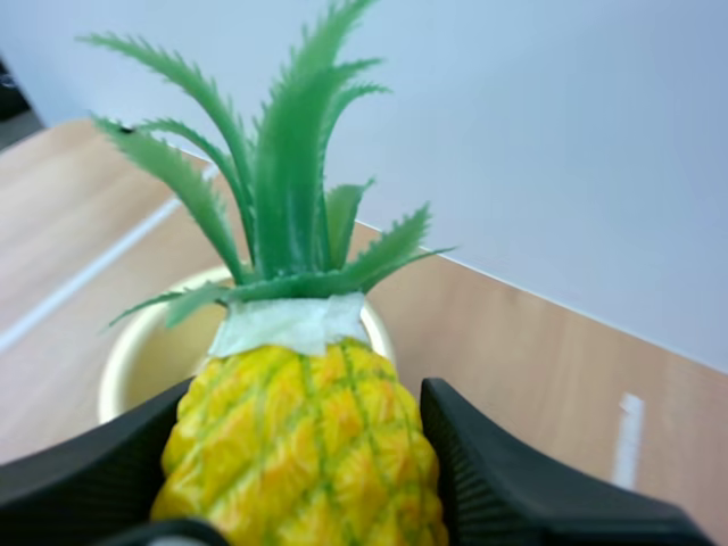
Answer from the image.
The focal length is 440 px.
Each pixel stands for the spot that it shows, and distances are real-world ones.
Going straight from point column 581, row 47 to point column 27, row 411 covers 429 millimeters.
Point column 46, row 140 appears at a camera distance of 515 millimeters.
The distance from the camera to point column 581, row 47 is 241 millimeters.
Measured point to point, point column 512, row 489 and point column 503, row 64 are 267 millimeters apart.
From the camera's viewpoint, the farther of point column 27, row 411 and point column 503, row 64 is point column 27, row 411.
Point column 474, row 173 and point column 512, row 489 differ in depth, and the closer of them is point column 512, row 489.
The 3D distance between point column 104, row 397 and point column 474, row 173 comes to 284 millimeters.
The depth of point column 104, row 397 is 244 millimeters.
